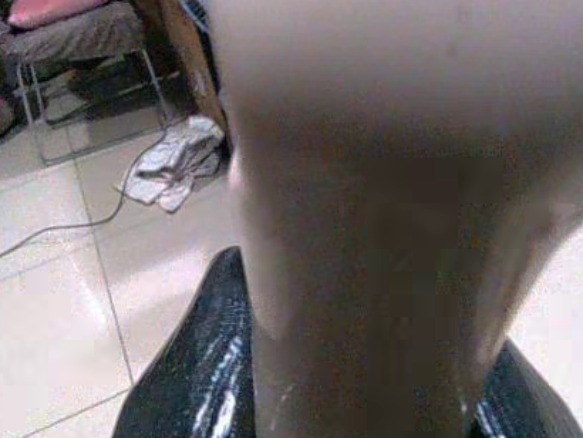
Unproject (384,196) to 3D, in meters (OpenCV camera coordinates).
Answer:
(0.009, -0.002, 0.057)

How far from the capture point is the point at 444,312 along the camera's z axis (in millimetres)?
63

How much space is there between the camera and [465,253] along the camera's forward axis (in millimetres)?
61

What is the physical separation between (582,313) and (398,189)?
3.245 ft

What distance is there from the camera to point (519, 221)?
0.199 feet

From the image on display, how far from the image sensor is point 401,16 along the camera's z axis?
0.178 ft

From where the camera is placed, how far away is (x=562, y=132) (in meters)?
0.057

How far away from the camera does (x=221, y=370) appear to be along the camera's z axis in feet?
0.207

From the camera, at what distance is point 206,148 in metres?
1.487

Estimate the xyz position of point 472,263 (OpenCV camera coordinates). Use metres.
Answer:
(0.019, 0.005, 0.062)

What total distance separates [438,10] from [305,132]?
0.055 feet

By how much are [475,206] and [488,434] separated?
0.087 ft

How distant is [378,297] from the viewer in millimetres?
61

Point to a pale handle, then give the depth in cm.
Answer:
[418, 169], 5.6 cm
